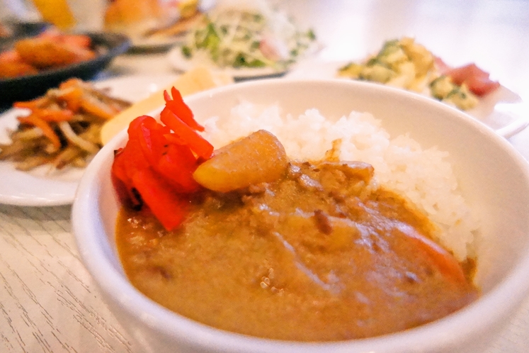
(1) How far off is the salad greens from whoever took this picture?
[A] 0.554 m
[B] 0.373 m
Solution: B
(2) Which one is deeper in the image, the carrot slice in curry or the white ceramic plate @ (485, 111)?
[A] the white ceramic plate
[B] the carrot slice in curry
Solution: A
